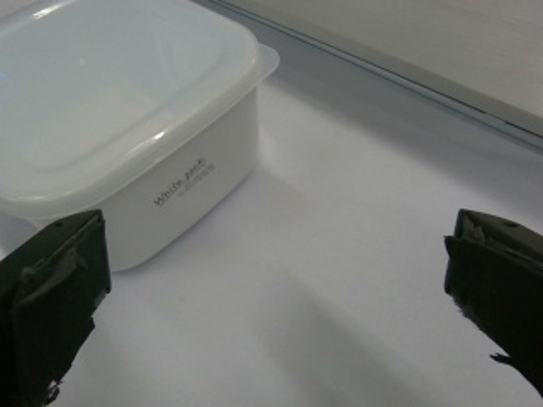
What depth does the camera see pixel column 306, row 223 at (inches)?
~6.9 in
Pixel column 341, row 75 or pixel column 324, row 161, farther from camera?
pixel column 341, row 75
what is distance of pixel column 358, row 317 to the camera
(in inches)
~5.9 in
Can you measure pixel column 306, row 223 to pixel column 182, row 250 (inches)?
~2.3 in
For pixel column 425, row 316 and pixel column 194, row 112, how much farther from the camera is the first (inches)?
~0.9 in
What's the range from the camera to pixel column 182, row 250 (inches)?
~6.6 in
